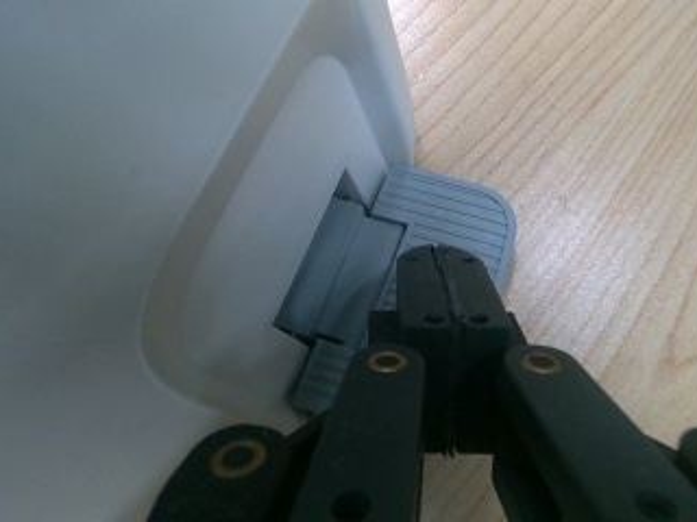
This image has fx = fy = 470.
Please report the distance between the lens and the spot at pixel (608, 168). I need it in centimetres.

12.4cm

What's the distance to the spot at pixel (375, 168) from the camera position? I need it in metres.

0.120m

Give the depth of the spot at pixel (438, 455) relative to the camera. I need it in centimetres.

10.9cm

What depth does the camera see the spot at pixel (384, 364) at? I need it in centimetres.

7.0cm

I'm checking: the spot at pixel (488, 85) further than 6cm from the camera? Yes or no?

Yes

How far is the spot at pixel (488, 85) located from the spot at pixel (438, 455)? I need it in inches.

4.4in

